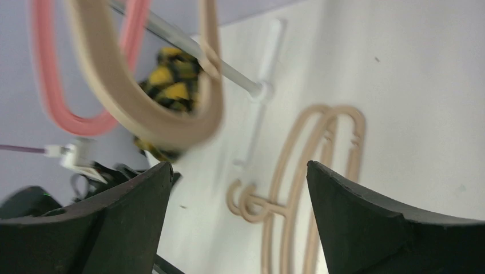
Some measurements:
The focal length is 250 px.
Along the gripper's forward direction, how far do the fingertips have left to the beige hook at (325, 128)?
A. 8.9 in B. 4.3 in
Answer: A.
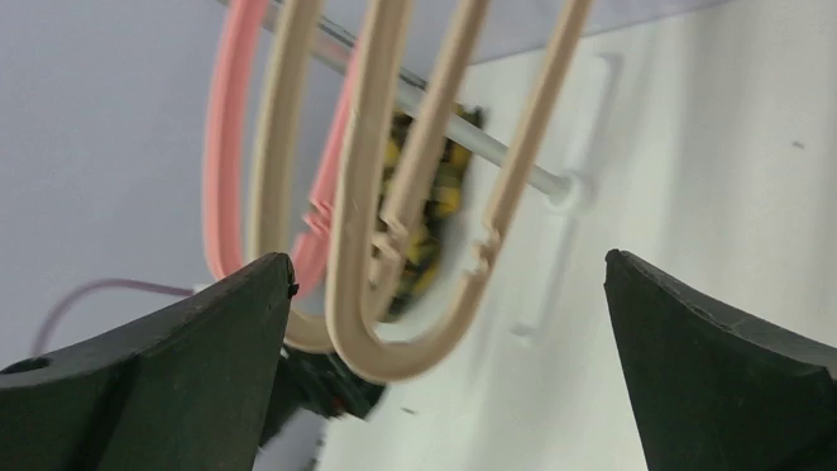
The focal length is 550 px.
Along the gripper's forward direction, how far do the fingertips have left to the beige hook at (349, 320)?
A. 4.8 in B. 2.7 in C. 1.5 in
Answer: C.
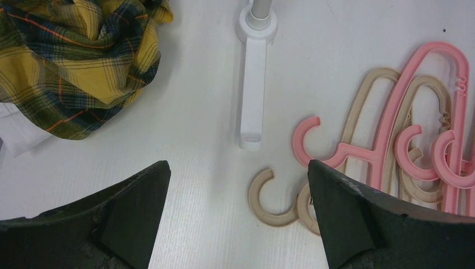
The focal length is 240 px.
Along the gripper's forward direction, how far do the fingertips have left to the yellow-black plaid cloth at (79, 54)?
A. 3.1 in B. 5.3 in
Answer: B.
